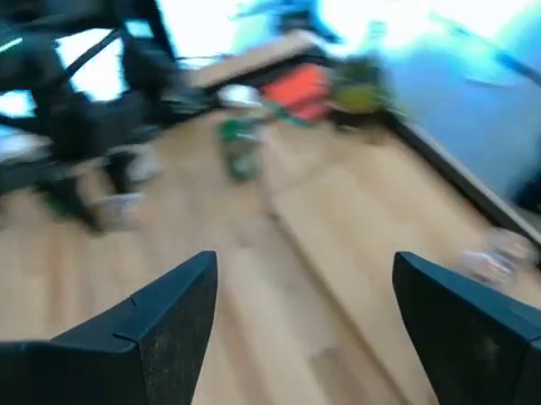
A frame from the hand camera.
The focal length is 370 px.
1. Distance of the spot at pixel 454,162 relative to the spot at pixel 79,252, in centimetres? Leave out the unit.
61.8
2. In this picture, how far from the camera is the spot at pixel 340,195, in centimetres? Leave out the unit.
52.6
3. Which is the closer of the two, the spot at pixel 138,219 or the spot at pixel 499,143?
spot at pixel 138,219
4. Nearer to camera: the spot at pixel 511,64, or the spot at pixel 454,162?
spot at pixel 454,162
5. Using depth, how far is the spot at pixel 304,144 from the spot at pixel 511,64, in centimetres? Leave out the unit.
195.9
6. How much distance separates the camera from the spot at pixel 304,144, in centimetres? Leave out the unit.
66.3
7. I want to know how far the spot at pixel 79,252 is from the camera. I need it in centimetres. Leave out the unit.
58.0
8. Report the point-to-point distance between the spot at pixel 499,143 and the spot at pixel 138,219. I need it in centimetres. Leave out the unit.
167.0
